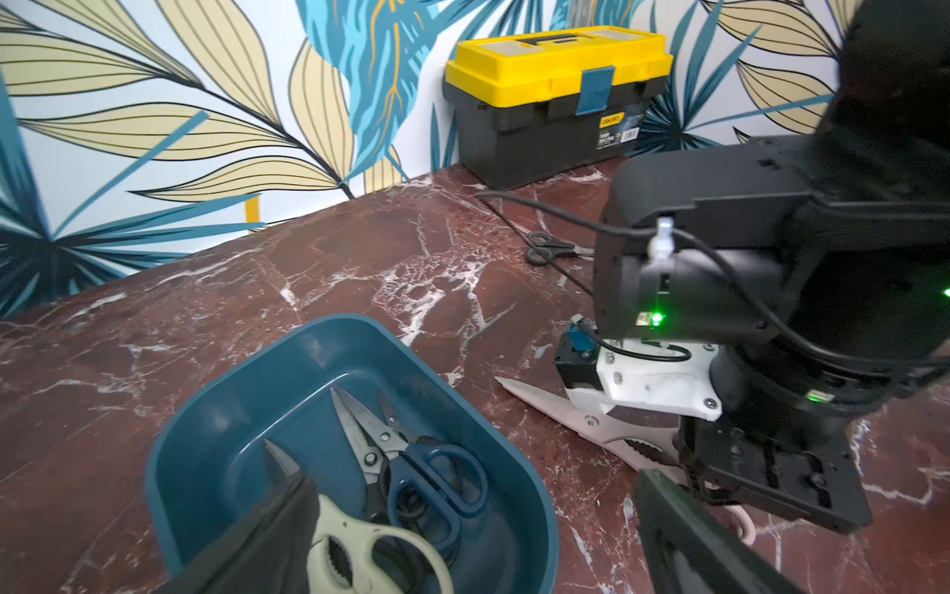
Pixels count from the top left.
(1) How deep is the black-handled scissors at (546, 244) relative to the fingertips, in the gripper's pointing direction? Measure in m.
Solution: 0.370 m
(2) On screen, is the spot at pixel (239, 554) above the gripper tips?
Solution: no
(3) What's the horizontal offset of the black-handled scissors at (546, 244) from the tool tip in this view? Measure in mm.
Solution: 98 mm right
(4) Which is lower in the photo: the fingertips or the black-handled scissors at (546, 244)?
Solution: the fingertips
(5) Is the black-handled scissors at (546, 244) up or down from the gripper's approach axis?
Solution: down
